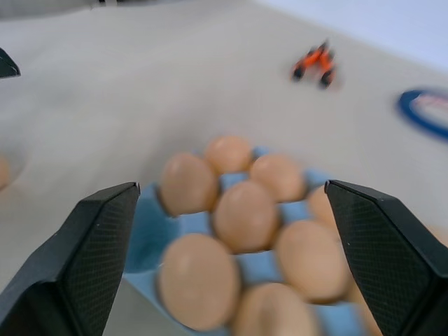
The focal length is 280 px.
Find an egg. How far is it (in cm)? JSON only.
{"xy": [199, 283], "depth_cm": 12.6}
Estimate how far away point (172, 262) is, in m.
0.13
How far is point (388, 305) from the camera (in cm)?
6.7
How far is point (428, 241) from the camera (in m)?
0.06
